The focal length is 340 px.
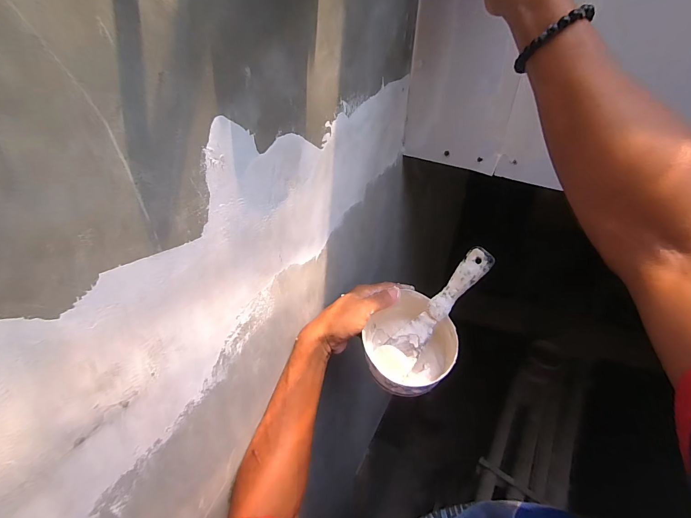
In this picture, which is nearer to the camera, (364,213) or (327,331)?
(327,331)

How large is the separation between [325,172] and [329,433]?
0.66 meters

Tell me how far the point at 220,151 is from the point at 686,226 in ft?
1.01

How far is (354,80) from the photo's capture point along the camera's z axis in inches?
13.38

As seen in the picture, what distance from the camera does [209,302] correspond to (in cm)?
26.4

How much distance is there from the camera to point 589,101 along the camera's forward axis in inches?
9.74

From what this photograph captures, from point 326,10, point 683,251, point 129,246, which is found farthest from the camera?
point 326,10

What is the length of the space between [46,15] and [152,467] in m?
0.29

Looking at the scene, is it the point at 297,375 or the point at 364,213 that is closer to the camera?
the point at 297,375

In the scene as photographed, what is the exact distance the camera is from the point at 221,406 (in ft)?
1.08

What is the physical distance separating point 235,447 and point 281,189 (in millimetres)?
288

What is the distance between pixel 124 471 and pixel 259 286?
0.524 ft

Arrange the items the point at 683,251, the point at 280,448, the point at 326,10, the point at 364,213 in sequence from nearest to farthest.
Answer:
the point at 683,251, the point at 326,10, the point at 280,448, the point at 364,213

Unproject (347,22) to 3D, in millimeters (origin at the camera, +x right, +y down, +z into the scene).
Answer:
(1, -209, 294)

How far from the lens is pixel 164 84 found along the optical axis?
0.17 meters

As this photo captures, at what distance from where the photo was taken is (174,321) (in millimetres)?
239

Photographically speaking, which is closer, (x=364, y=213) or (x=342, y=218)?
(x=342, y=218)

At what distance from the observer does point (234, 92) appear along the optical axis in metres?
0.21

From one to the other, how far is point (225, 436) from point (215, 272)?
0.20 meters

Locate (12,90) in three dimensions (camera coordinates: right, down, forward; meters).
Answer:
(-0.122, -0.062, 0.126)

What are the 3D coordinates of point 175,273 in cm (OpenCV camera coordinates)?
(-11.0, 0.9, 22.5)

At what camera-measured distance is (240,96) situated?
219 mm

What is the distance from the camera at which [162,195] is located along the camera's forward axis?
7.71 inches
